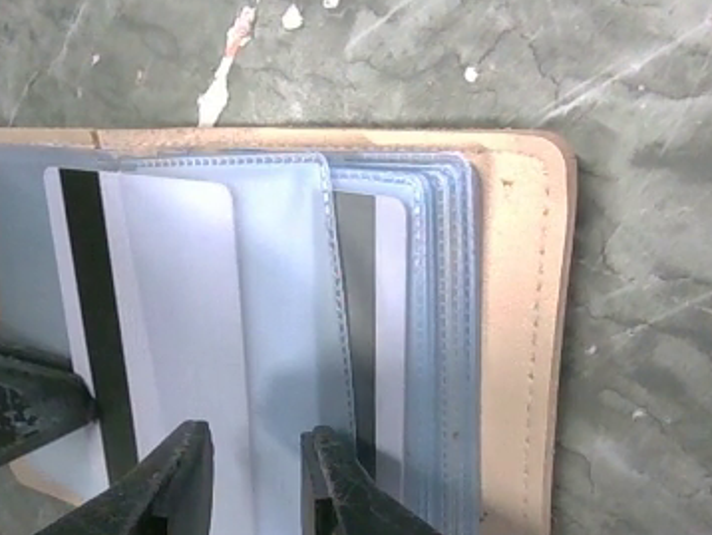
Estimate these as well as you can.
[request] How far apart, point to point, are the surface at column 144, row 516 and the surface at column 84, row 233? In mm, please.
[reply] 99 mm.
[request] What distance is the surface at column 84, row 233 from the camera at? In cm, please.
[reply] 17.5 cm.
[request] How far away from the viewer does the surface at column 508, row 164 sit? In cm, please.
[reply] 12.6 cm.
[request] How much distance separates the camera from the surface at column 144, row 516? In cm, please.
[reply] 9.1 cm.
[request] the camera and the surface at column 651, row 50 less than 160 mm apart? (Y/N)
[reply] Y.
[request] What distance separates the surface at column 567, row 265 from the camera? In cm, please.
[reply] 12.7 cm.
